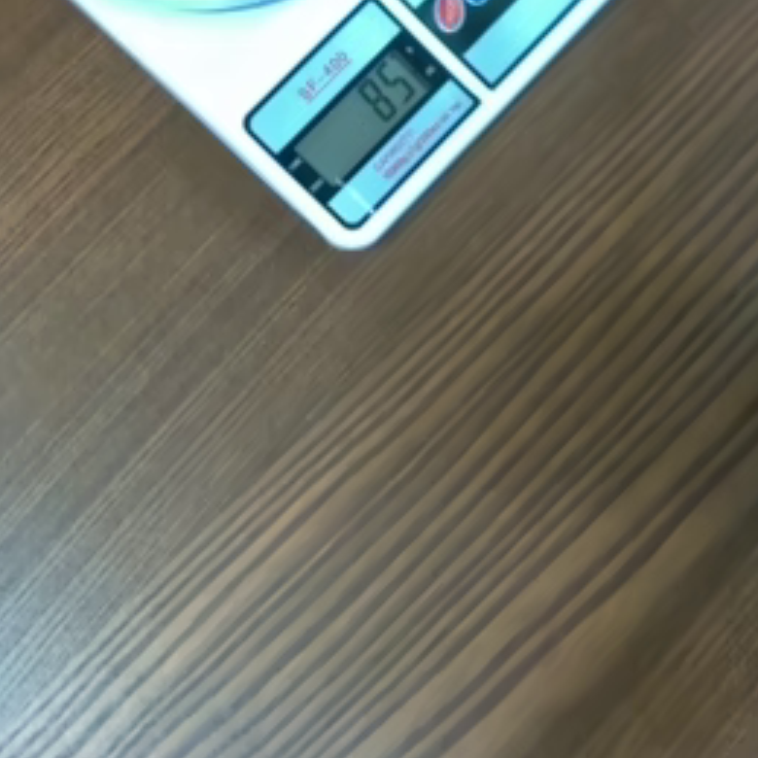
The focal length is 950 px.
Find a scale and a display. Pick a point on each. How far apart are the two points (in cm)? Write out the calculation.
Scale: pixel (348, 45), depth: about 33.2 cm
Display: pixel (389, 91), depth: about 33.3 cm
Difference across the image: about 2.2 cm
Depth difference = 33.3 - 33.2 = 0.1 cm
Straight-line distance = sqrt(difference across the image^2 + depth difference^2) = sqrt(2.2^2 + 0.1^2) = 2.2 cm
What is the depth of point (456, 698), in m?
0.331
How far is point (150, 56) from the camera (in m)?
0.328
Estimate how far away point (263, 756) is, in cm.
32.6
